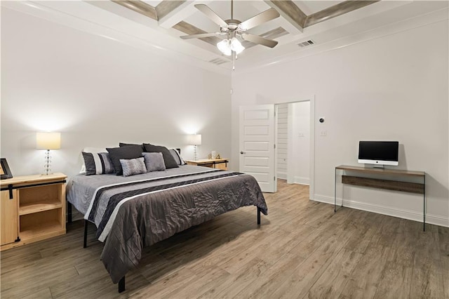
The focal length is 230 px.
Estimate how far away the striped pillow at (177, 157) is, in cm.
429.7
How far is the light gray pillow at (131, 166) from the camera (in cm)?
320.1
